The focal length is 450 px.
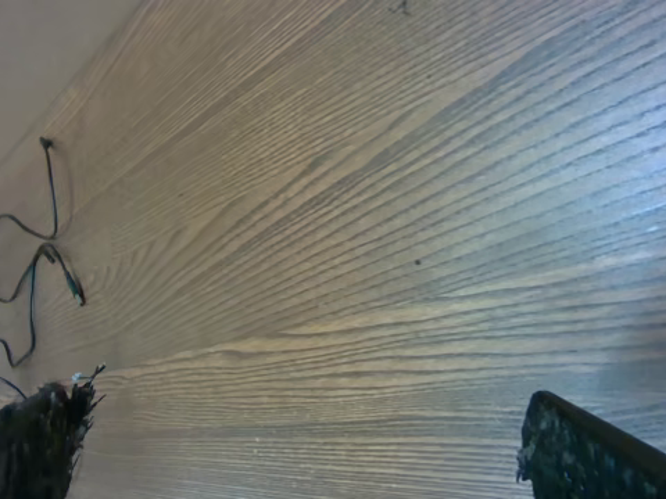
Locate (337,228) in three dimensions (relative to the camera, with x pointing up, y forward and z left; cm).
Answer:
(1.6, 32.8, -0.3)

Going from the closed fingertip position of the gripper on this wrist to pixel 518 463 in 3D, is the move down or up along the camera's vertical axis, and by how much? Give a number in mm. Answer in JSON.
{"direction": "down", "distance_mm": 87}

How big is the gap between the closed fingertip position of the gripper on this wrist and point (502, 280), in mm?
197

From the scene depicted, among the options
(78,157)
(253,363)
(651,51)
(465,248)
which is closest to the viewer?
(651,51)

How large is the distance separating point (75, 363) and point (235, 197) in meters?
0.370

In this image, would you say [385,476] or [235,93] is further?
[235,93]

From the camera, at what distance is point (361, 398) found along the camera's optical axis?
319 millimetres

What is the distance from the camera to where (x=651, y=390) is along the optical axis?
224mm

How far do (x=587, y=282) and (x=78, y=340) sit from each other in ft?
1.891

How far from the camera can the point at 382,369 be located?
30.9 centimetres

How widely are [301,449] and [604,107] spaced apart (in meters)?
0.304

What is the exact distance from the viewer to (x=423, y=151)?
0.946 feet

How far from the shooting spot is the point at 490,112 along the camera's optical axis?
0.869 feet

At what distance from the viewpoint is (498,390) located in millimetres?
265

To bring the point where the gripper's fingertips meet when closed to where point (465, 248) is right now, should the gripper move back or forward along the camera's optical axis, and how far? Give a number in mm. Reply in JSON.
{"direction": "forward", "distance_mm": 180}

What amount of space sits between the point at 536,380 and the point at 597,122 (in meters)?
0.140

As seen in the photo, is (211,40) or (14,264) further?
(14,264)

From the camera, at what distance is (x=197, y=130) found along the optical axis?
1.372 ft

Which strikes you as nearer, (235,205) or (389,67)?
(389,67)

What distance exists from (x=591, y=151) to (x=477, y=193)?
60 millimetres

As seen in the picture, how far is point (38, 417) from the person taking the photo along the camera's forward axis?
0.250ft

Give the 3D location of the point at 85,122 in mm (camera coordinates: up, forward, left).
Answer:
(160, 545, 311)

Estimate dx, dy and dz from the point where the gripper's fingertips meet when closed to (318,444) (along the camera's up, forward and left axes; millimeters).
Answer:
(-114, 248, 6)

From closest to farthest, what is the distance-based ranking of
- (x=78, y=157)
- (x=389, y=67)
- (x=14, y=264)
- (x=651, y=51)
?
1. (x=651, y=51)
2. (x=389, y=67)
3. (x=78, y=157)
4. (x=14, y=264)

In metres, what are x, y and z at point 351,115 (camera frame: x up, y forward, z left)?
(0.095, 0.319, -0.013)

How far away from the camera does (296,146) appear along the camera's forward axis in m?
0.348

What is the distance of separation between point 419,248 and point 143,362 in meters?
0.344
